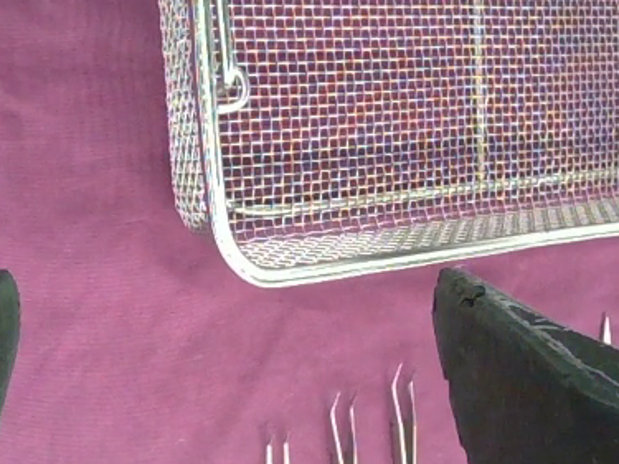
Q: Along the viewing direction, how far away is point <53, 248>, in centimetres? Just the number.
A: 28.6
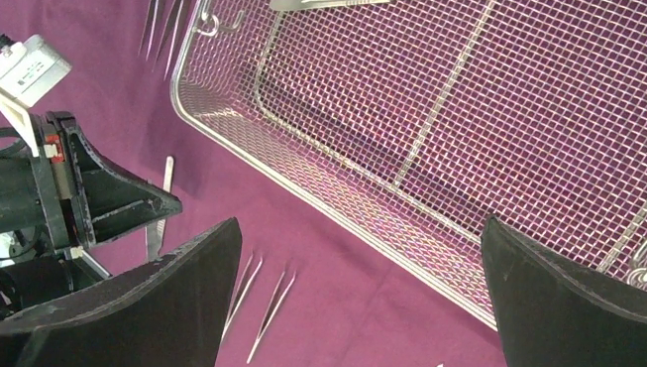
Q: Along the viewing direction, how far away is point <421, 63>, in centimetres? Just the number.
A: 31.0
